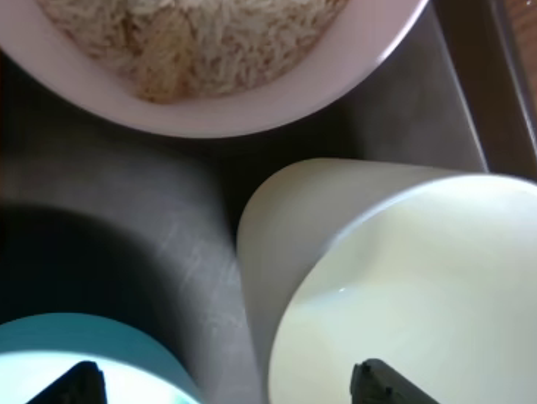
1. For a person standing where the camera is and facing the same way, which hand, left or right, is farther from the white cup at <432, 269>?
left
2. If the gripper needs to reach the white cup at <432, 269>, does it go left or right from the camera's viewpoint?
right
